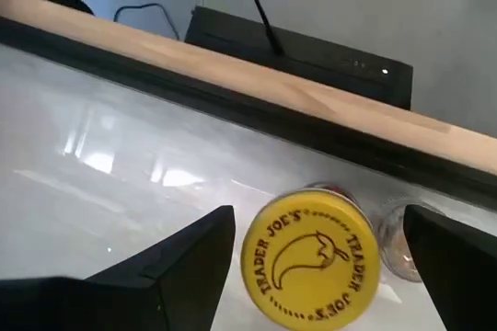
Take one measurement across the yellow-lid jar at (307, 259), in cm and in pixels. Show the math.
True size ~ 4.9 cm
Endpoints: (240, 259), (379, 259)
Apparent size = 379 - 240 = 139 px
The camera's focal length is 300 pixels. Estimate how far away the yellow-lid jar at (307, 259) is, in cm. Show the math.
Distance from the camera = focal length * true size / apparent size = 300 * 4.9 / 139 = 10.6 cm
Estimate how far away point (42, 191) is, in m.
0.25
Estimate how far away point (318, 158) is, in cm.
21.3
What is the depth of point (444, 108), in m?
0.96
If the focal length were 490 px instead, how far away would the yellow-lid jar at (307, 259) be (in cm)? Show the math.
Distance from the camera = focal length * true size / apparent size = 490 * 4.9 / 139 = 17.3 cm
